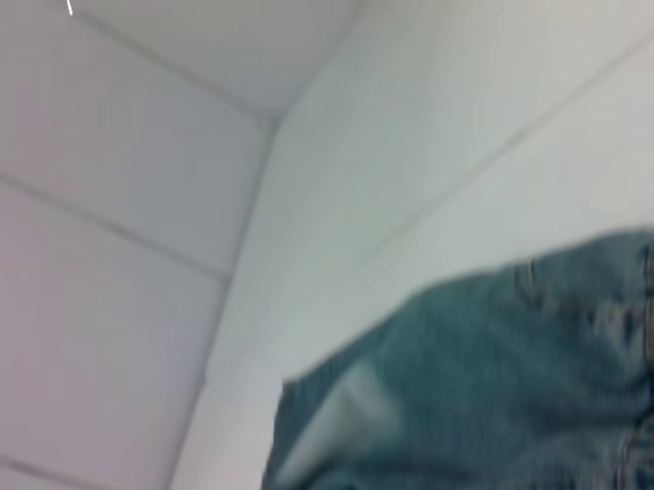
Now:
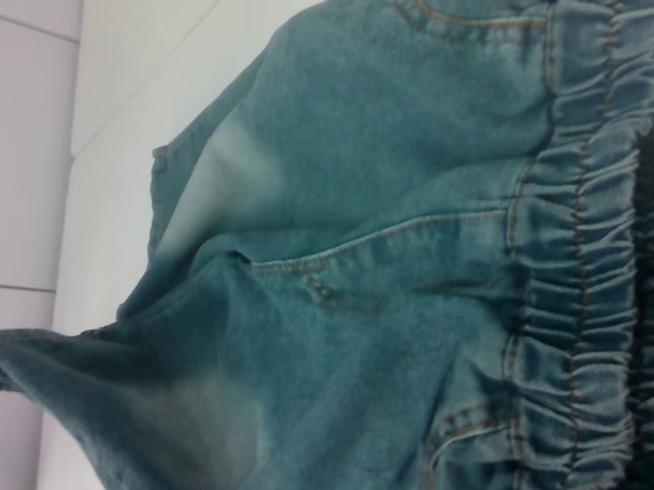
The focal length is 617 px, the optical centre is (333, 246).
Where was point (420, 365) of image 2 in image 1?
out of view
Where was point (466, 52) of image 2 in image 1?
[576, 331]
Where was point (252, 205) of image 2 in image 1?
[371, 446]
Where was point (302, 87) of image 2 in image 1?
[430, 344]
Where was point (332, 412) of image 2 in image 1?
out of view
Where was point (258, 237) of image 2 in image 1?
[374, 476]
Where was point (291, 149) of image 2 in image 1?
[414, 396]
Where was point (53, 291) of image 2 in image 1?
out of view
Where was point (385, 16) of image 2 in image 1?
[507, 295]
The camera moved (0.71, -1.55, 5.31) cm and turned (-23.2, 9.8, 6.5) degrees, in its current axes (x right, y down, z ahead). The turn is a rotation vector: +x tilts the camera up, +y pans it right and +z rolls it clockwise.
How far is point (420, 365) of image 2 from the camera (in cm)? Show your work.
Same point in image 1: out of view, so can't triangulate
Depth ≈ 27.2 cm
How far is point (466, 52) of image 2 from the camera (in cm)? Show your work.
Same point in image 1: (576, 331)
Lens distortion: small
With the camera's turn undone = (576, 331) rotated by (23.2, -9.8, -6.5) degrees = (459, 56)
Parallax in x = 459 - 466 = -7 px, too small to triangulate
Depth ≈ 26.1 cm
